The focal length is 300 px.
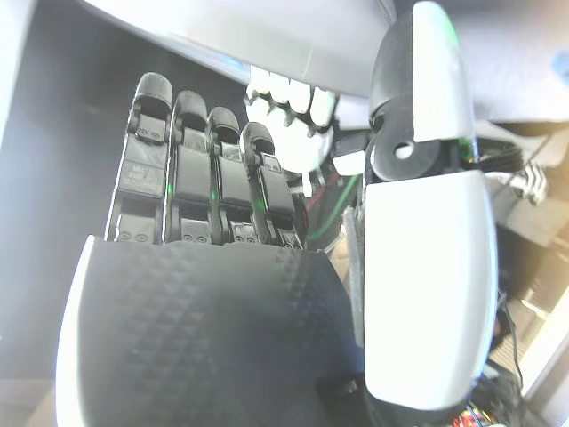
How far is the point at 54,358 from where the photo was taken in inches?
33.26

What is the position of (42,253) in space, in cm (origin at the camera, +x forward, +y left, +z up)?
(70.7, 61.6, -4.5)

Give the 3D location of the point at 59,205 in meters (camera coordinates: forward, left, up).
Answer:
(0.688, 0.557, 0.068)

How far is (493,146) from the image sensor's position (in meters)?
0.851

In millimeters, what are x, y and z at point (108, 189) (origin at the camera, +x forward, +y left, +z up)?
(744, 472, 114)

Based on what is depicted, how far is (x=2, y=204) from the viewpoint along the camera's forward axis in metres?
0.615

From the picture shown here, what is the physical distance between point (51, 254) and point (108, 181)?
0.233 m

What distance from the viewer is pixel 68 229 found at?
0.723m

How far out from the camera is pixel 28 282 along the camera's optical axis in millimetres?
714

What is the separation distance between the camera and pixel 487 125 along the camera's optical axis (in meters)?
0.781

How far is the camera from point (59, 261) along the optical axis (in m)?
0.741

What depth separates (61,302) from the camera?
791mm

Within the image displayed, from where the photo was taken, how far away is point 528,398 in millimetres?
449
